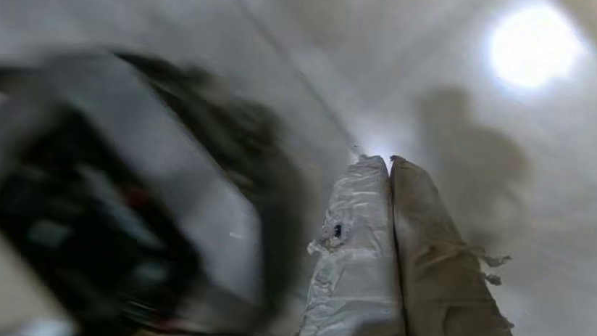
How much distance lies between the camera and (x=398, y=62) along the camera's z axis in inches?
26.35

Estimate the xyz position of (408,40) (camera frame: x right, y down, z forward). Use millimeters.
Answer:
(156, -179, 659)

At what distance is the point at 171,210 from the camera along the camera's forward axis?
1.897 feet

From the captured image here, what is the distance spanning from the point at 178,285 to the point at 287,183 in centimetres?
25.7

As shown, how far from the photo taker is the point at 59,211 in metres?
0.636

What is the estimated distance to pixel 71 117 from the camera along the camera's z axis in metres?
0.621

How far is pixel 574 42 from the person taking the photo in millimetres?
567

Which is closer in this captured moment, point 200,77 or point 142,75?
point 142,75

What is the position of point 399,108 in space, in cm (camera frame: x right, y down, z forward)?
(14.8, -8.6, 67.8)

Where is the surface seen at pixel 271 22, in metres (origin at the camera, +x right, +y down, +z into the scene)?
(-0.040, -0.224, 0.748)

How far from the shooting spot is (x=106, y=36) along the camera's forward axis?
2.917 feet

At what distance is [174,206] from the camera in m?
0.577

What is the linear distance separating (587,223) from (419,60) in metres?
0.321

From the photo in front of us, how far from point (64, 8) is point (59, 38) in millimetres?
57

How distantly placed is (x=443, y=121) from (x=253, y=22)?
33.7 centimetres

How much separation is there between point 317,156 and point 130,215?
0.946ft

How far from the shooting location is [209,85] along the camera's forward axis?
0.810 metres

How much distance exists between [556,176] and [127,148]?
0.554 m

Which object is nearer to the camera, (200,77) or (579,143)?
(579,143)

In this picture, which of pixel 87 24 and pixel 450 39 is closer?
pixel 450 39

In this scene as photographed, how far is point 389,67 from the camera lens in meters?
0.677
